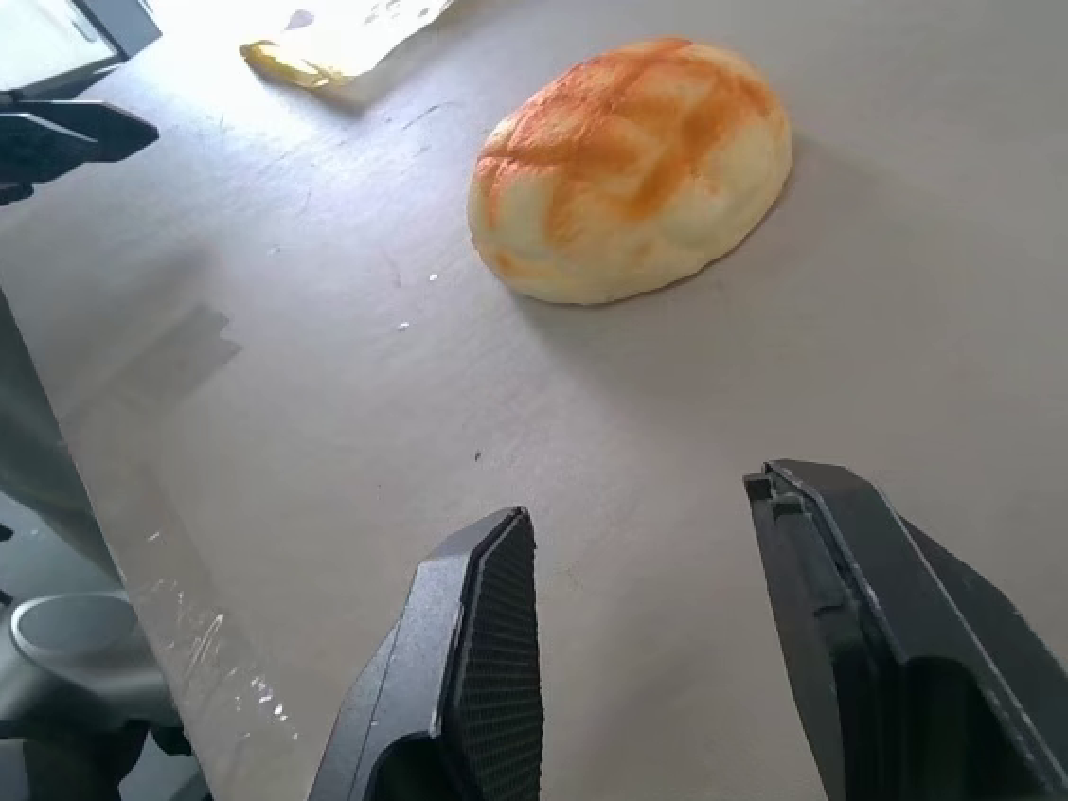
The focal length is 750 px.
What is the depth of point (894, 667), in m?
0.06
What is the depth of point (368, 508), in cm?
19.4
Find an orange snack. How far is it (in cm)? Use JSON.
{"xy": [631, 169], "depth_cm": 17.6}
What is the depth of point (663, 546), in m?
0.15
